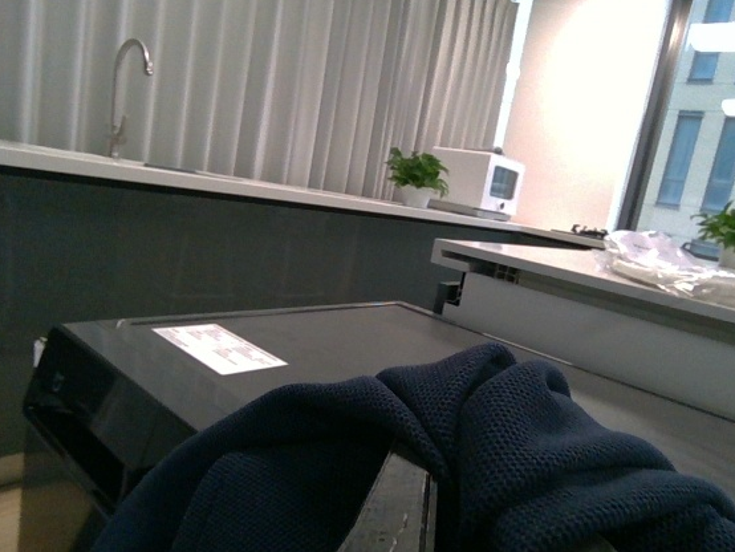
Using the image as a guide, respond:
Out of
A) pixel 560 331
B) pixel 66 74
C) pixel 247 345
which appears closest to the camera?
pixel 247 345

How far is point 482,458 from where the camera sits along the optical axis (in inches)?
3.11

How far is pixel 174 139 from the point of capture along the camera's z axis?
6.382 ft

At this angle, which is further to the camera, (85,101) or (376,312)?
(85,101)

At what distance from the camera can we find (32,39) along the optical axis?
1.57m

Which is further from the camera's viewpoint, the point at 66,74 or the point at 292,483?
the point at 66,74

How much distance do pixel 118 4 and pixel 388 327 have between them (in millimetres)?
1585

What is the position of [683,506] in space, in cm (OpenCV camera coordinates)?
(4.5, 3.3, 7.2)

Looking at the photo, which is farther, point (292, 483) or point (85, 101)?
point (85, 101)

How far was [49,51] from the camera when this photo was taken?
1622mm

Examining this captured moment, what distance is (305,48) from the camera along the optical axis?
7.712 feet

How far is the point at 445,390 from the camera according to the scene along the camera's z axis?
0.297 feet

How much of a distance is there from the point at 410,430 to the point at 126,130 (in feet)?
6.45

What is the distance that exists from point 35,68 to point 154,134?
395 mm

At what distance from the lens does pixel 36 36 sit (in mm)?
1574

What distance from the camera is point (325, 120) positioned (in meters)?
2.56

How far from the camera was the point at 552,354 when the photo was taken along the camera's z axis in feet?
2.45

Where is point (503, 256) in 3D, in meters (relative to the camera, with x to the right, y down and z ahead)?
(0.207, -0.029, 0.796)

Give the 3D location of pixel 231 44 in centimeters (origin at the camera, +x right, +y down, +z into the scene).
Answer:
(-52.0, -88.9, 205.5)

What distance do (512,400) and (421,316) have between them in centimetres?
75.1

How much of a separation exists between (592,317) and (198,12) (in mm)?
1822

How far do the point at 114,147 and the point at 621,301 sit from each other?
5.393ft

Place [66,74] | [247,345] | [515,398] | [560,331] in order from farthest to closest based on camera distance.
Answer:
[66,74] > [560,331] > [247,345] > [515,398]
